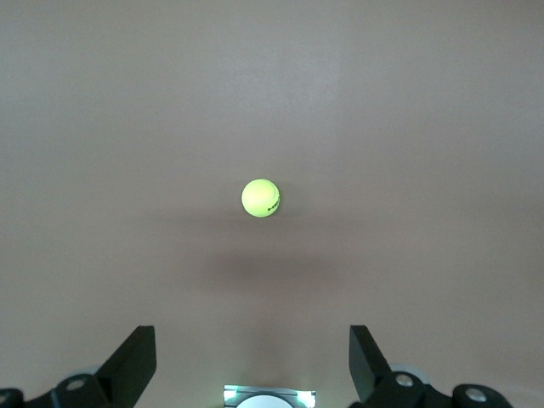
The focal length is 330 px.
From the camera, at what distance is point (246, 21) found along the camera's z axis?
0.54 metres

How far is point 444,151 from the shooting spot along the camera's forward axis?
58.2 cm

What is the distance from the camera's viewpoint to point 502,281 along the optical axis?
0.63 meters

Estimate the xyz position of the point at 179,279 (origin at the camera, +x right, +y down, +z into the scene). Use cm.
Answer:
(-18.6, 14.1, 64.7)

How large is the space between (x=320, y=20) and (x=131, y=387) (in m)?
0.58

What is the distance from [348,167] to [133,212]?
409mm

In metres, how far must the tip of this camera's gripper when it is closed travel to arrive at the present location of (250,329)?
0.54

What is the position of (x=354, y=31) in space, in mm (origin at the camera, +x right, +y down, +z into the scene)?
(133, -293, 543)

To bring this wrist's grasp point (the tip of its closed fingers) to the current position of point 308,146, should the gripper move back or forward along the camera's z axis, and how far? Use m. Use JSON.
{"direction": "forward", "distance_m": 0.422}

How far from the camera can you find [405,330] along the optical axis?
660 mm

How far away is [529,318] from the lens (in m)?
0.65

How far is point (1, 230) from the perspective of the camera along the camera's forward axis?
0.63 metres

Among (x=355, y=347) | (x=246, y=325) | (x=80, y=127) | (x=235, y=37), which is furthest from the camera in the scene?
(x=246, y=325)

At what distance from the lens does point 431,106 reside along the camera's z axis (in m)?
0.57

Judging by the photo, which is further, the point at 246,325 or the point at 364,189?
the point at 246,325

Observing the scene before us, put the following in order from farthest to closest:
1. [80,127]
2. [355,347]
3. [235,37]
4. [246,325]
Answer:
[246,325]
[80,127]
[235,37]
[355,347]

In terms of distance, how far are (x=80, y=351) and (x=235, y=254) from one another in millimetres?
401

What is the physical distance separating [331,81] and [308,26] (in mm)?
96

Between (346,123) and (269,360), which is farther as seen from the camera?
(269,360)

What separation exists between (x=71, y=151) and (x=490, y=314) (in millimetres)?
859

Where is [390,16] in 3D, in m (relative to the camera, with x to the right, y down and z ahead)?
(0.191, -0.314, 0.537)

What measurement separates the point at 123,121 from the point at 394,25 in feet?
1.62

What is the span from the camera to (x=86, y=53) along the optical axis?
56.0cm

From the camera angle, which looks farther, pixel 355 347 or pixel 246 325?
pixel 246 325

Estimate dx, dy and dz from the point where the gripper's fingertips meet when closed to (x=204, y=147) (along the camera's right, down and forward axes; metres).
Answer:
(-0.116, -0.170, 0.427)

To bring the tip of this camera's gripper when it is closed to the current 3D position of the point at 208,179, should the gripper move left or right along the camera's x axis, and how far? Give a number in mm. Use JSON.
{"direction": "left", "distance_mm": 110}

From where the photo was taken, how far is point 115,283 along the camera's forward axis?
2.140ft
